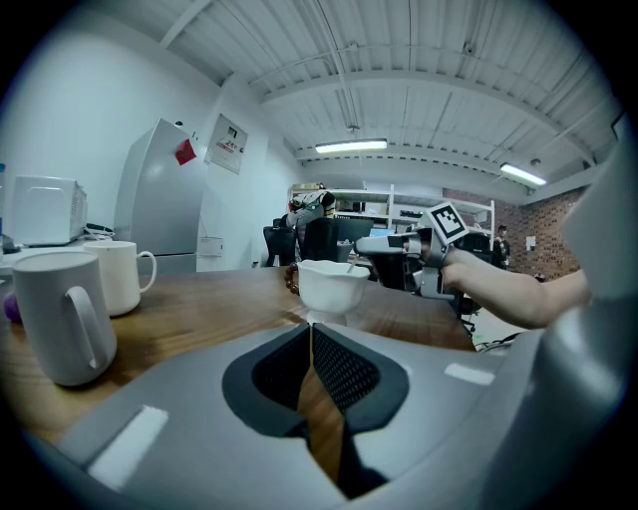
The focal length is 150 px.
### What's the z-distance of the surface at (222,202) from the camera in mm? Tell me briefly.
Close to 1451 mm.

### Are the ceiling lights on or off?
On

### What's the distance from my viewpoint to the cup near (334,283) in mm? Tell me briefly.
I'd say 195 mm.

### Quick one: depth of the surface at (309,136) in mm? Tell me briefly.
2381 mm from the camera.

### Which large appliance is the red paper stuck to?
The fridge

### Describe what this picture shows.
A gripper's view of a wooden table with mugs and a white bowl on it, with a person's arm and another gripper at the right and a fridge, a microwave and shelves in the background.

